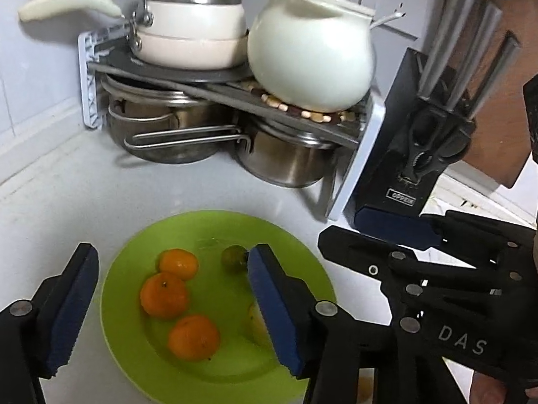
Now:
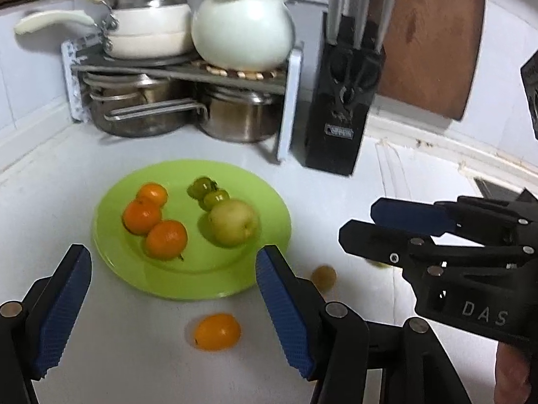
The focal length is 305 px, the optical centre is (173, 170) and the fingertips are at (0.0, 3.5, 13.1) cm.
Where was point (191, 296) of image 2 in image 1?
out of view
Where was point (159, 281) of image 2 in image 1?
[176, 386]
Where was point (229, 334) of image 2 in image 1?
out of view
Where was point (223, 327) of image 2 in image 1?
out of view
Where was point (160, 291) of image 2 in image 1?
out of view
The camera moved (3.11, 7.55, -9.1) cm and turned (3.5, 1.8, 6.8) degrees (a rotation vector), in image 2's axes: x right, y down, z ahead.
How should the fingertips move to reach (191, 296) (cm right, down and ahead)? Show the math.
Match in image 1: out of view, so can't triangulate
Estimated depth ≈ 25.2 cm
Right of the camera ≈ 1.6 cm
Down from the camera ≈ 11.0 cm
Offset = (right, down, depth) - fingertips = (1.6, 11.0, 25.2) - (0.0, 3.5, 13.1) = (1.6, 7.5, 12.1) cm
Between the fingers? no
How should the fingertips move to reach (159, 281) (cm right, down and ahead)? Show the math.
Match in image 1: (176, 386)
Lens distortion: too large to triangulate
Estimated depth ≈ 26.9 cm
Right of the camera ≈ -1.3 cm
Down from the camera ≈ 10.2 cm
Offset = (right, down, depth) - fingertips = (-1.3, 10.2, 26.9) - (0.0, 3.5, 13.1) = (-1.3, 6.7, 13.8) cm
Between the fingers? no
